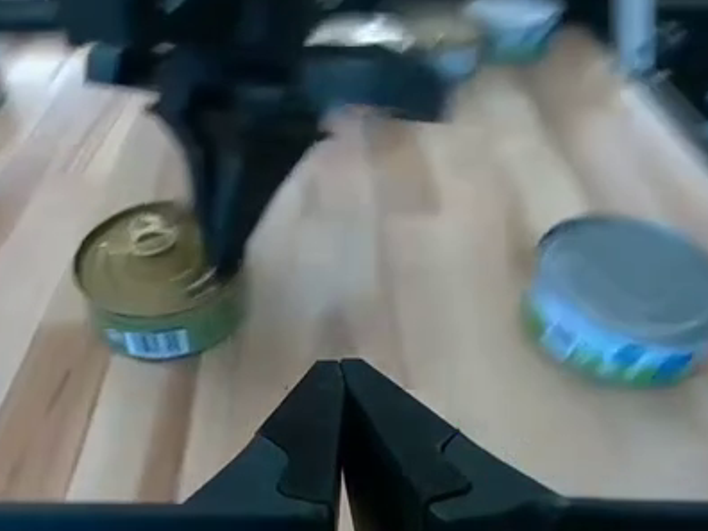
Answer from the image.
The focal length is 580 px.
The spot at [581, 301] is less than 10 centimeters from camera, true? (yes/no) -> no
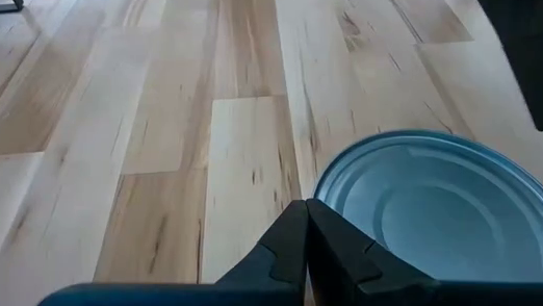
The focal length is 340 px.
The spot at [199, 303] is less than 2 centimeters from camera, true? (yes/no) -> no
